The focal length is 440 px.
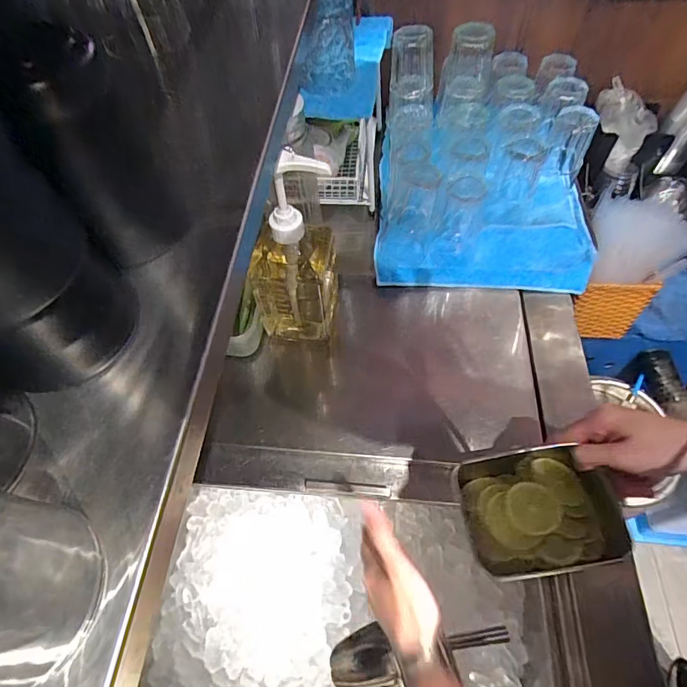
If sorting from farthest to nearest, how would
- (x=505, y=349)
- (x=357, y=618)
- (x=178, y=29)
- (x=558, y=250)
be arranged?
(x=558, y=250), (x=505, y=349), (x=357, y=618), (x=178, y=29)

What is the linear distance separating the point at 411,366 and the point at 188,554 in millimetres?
397

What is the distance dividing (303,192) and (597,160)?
0.567m

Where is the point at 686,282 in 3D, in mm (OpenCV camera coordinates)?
(646, -115, 830)

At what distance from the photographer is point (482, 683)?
524 millimetres

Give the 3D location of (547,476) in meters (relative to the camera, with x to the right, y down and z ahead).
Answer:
(0.197, 0.128, 0.423)

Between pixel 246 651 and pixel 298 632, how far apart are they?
6.5cm

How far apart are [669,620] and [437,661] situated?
45.04 inches

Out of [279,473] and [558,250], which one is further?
[558,250]

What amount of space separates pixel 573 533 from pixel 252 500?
396 mm

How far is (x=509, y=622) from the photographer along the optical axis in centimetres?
55.0

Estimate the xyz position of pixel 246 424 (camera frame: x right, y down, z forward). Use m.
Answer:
(-0.131, 0.110, 0.588)

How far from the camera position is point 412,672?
0.317m

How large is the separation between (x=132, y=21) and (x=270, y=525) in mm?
598

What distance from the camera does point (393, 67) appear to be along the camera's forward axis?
711mm

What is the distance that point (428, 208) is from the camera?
2.139 feet

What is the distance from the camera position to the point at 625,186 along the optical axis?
83.1 cm

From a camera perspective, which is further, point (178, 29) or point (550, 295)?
point (550, 295)

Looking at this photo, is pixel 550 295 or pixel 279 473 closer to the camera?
pixel 279 473

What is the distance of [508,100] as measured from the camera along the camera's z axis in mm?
694

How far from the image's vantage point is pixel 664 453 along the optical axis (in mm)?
362

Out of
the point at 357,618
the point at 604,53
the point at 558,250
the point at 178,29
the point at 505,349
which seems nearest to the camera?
the point at 178,29

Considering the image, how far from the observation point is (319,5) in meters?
0.531
